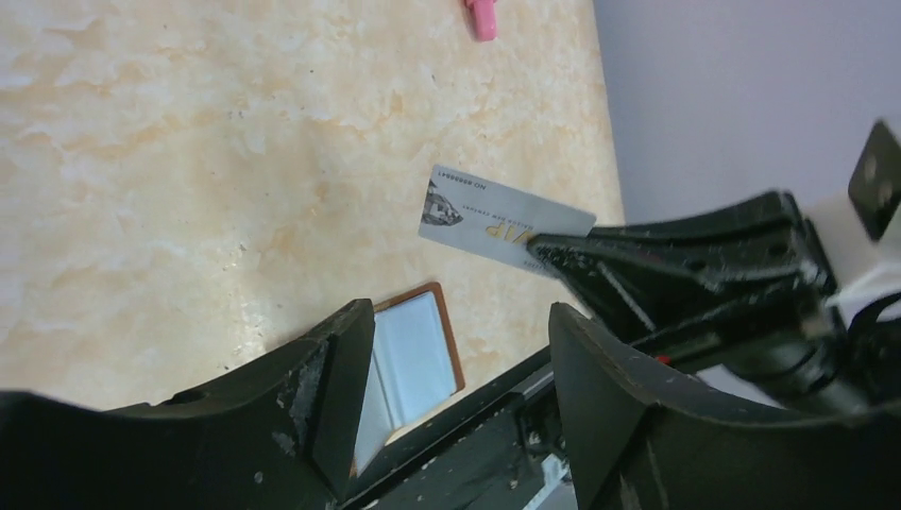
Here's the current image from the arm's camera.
Input: distance gripper fingertips→the thin credit card? Tell me briefly.
Output: 4.0 inches.
